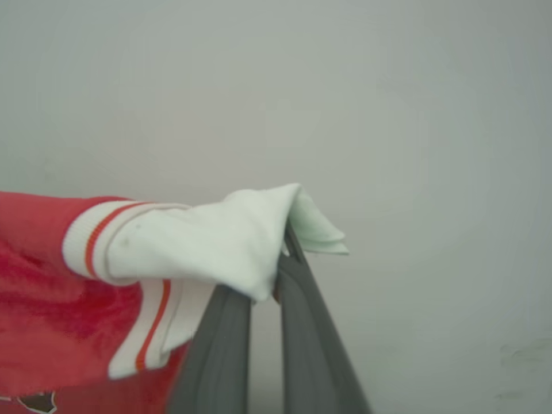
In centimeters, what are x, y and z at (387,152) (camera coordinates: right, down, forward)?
(12.9, -6.4, 32.9)

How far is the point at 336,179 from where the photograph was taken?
0.346 meters

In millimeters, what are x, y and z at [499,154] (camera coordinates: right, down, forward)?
(253, -59, 320)

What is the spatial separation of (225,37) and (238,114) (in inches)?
3.27

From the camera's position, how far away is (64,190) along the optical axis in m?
0.385

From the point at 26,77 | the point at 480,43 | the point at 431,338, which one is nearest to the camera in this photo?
the point at 480,43

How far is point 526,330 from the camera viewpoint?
39.5 centimetres

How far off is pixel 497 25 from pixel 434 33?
0.063 m

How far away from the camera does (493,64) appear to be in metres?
0.290

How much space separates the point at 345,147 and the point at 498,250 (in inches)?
9.37

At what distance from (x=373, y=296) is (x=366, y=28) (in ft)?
1.087

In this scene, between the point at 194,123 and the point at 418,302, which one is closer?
the point at 194,123

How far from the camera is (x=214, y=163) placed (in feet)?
1.155

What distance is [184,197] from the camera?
1.224 ft

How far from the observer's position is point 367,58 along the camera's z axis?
0.299 meters

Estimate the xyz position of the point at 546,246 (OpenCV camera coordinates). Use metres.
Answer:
(0.338, 0.049, 0.351)

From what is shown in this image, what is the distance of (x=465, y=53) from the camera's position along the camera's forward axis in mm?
289

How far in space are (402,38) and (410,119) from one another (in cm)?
8.4

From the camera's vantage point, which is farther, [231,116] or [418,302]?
[418,302]

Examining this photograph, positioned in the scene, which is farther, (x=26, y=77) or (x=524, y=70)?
(x=26, y=77)

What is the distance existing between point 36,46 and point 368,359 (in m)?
0.630

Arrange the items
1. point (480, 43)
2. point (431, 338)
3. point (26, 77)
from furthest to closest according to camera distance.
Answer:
point (431, 338) → point (26, 77) → point (480, 43)

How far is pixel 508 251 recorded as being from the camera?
358 mm
